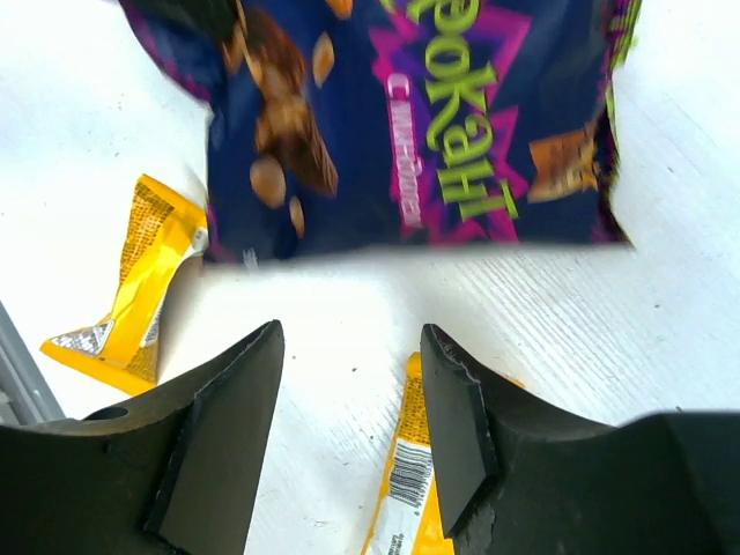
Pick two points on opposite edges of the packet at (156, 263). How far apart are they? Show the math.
True span: about 11.8 cm
Edges: (92, 376), (192, 203)
Apparent span = sqrt((192 - 92)^2 + (376 - 203)^2) = 200 px
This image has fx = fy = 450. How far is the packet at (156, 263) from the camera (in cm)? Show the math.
Depth = focal length * true span / apparent span = 450 * 11.8 / 200 = 26.6 cm
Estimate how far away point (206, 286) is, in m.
0.279
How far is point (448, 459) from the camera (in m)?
0.100
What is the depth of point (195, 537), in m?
0.080
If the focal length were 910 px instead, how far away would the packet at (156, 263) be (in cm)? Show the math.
Depth = focal length * true span / apparent span = 910 * 11.8 / 200 = 53.7 cm
